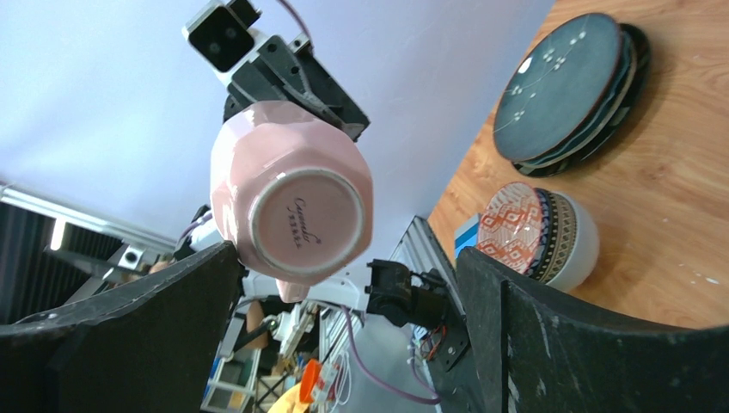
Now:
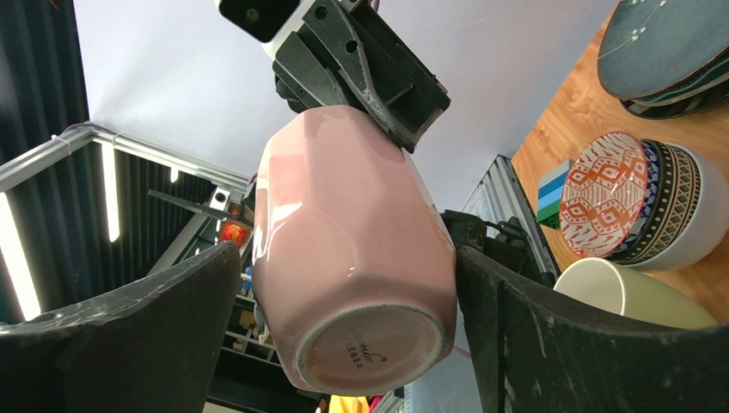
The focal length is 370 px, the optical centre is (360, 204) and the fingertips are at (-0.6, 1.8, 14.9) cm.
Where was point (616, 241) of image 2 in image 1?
[523, 272]
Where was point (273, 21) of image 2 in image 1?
[232, 55]
